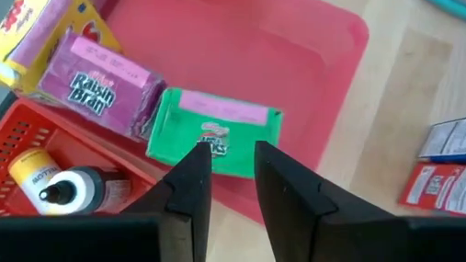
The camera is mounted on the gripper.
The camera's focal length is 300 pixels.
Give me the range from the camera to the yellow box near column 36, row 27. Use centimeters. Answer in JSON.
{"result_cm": 18.2}
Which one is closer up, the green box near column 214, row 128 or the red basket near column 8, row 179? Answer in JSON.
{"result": "green box"}
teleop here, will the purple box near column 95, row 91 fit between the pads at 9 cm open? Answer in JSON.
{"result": true}
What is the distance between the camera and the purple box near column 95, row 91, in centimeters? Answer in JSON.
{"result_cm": 18.1}
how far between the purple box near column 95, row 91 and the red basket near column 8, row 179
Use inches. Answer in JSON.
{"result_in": 6.5}
